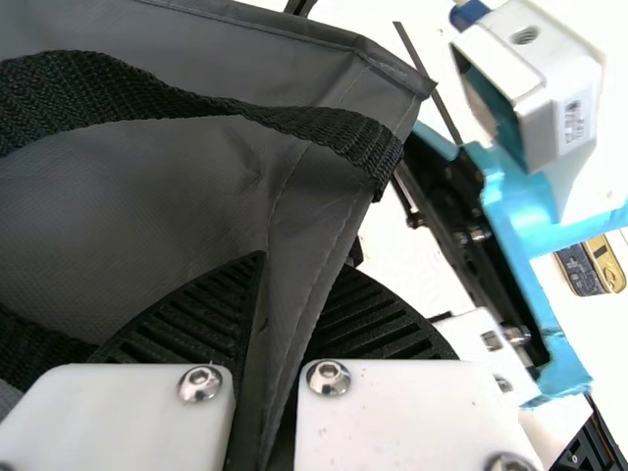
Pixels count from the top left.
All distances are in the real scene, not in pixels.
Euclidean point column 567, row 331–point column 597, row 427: 12.0 cm
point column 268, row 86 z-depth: 25.4 cm
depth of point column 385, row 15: 53.9 cm
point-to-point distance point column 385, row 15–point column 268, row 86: 37.7 cm
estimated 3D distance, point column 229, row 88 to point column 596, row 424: 59.2 cm
